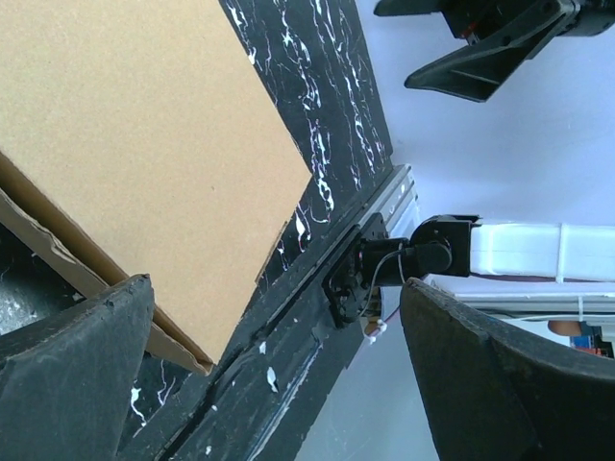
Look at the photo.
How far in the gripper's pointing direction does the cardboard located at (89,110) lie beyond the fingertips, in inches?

Close to 3.3 inches.

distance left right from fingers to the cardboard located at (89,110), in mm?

From here, 86 millimetres to the left.

